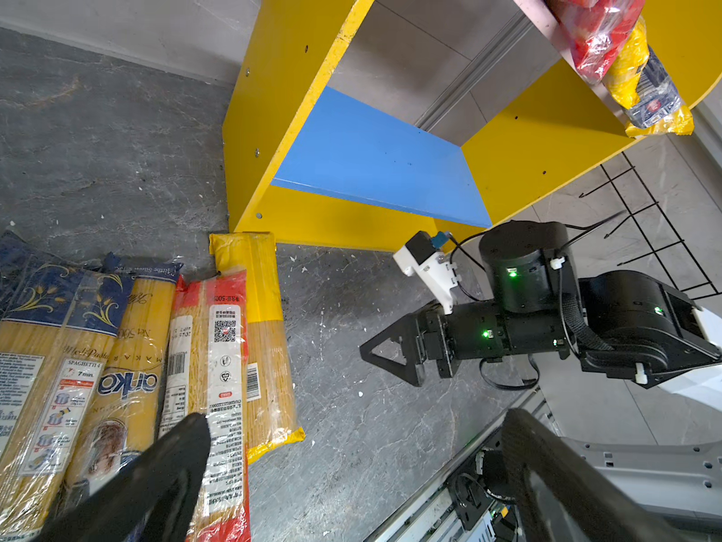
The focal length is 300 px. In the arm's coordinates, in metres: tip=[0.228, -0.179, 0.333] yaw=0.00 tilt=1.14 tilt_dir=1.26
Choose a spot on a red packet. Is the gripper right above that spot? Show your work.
Red packet: at (215, 375)
Spot straight below the gripper: (187, 459)
Gap right in the picture ≈ 0.002 m
Gap up in the picture ≈ 0.072 m
Picture right, in the arm's axes = (cos(yaw), sin(yaw)) = (cos(0.00), sin(0.00)) = (1.000, 0.000)
Picture up, in the arm's axes = (-sin(yaw), cos(yaw)) = (0.000, 1.000)
Move = gap right × picture right + gap up × picture up = 0.002 × (1.000, 0.000) + 0.072 × (0.000, 1.000) = (0.002, 0.072) m
Target = tip + move = (0.228, -0.179) + (0.002, 0.072) = (0.230, -0.107) m
Distance to move = √(0.002² + 0.072²) = 0.072 m
Lined up (within 0.02 m)? 0.072 ≥ 0.02, so no
